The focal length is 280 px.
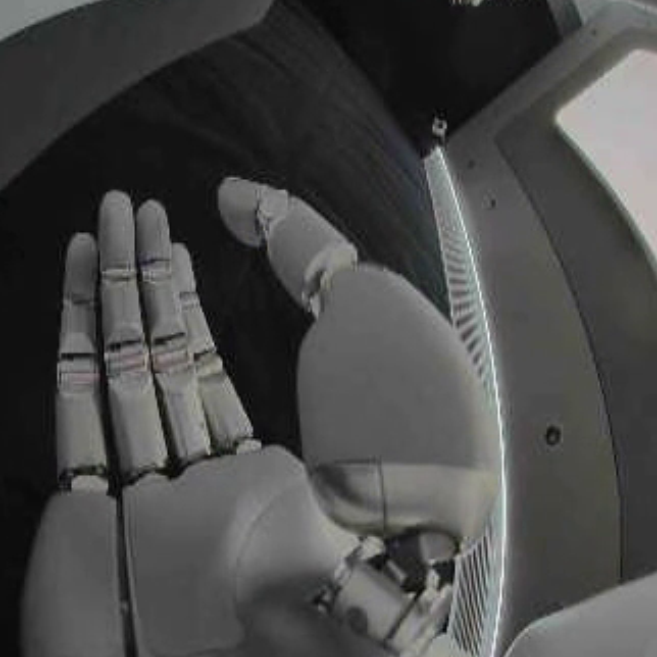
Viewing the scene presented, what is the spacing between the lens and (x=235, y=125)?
87.9 centimetres

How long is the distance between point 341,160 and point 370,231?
0.366 meters

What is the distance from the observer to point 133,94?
56.2 centimetres

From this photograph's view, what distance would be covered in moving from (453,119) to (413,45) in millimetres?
839

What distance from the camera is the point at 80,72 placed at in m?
0.140

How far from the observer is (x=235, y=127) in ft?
2.875

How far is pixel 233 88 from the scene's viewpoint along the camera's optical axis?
914 millimetres

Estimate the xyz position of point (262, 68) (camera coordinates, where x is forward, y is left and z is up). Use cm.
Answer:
(110.6, 28.4, 104.7)

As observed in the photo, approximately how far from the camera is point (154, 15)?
186 millimetres

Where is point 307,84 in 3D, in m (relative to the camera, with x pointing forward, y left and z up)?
(1.402, 0.075, 1.169)

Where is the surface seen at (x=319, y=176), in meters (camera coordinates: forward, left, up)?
(1.228, 0.027, 0.571)

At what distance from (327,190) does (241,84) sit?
1.837 ft

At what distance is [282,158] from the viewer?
3.430 feet

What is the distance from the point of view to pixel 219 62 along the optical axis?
34.83 inches

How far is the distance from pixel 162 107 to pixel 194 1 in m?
0.568

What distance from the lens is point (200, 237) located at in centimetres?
68.1

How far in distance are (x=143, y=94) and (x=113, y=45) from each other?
2.134 feet
